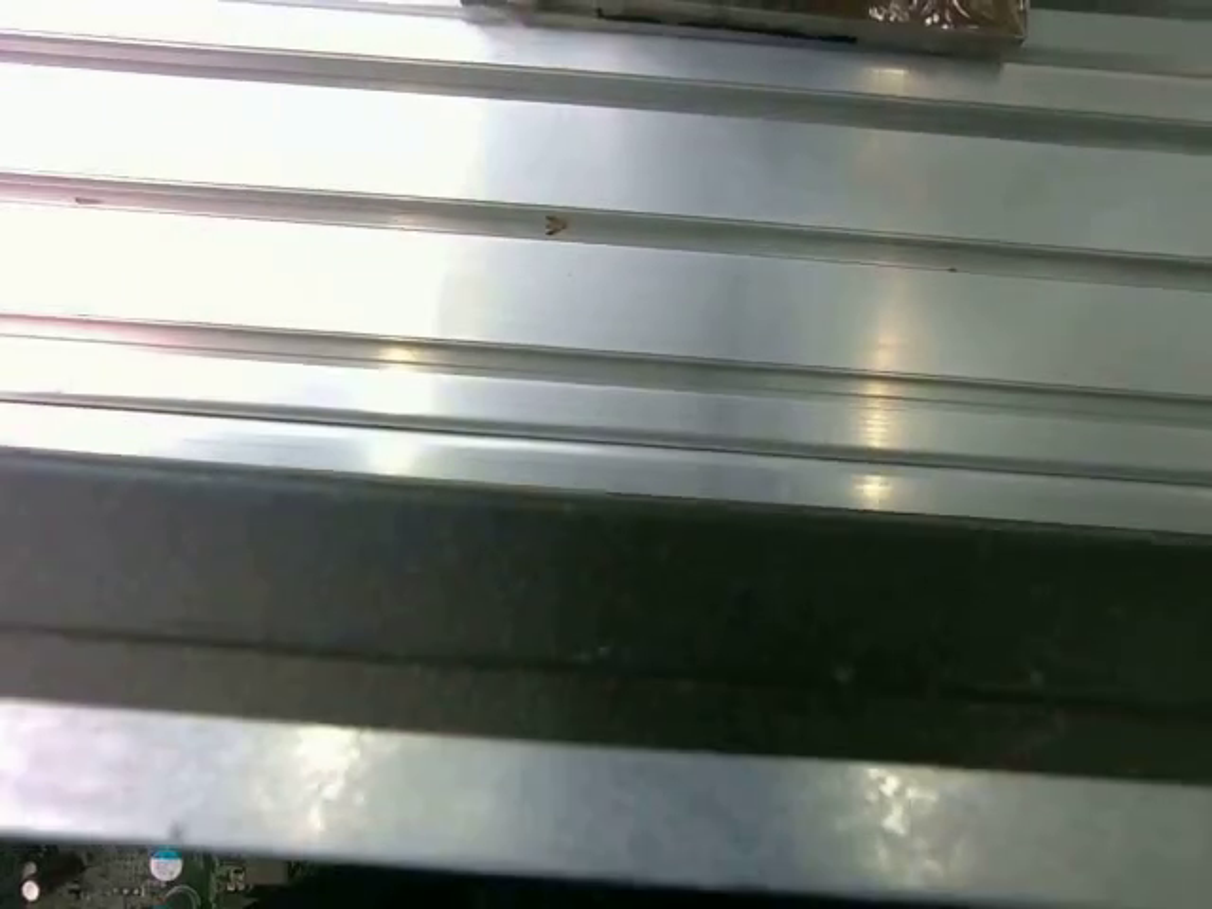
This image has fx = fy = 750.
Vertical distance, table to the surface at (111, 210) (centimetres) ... 0.0
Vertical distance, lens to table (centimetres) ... 21.6
